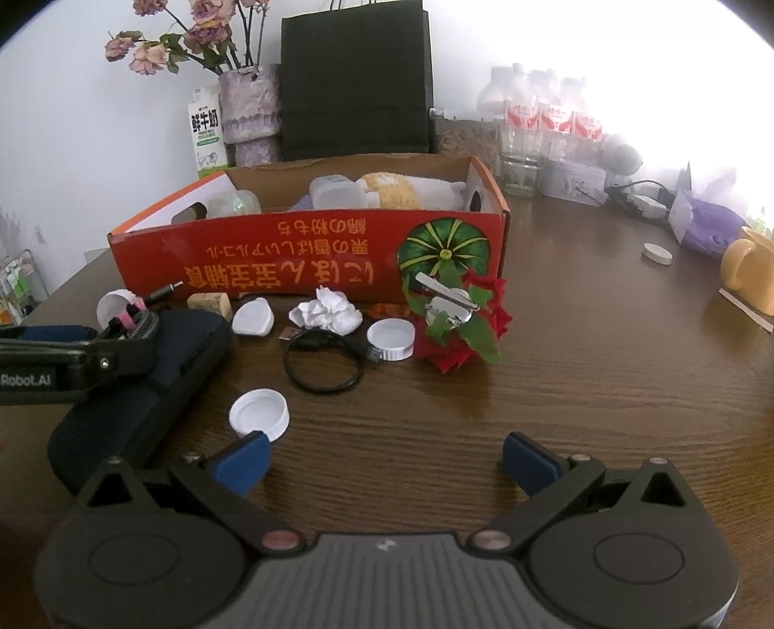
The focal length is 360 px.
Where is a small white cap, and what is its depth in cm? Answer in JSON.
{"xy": [391, 337], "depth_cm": 20.8}
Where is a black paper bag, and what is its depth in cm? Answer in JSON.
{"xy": [356, 70], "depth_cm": 44.5}
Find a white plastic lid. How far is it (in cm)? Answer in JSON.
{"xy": [654, 252], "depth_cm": 32.2}
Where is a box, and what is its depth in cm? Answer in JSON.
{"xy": [278, 249], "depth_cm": 22.9}
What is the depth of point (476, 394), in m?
0.185
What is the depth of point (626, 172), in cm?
48.4
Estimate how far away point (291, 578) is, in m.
0.045
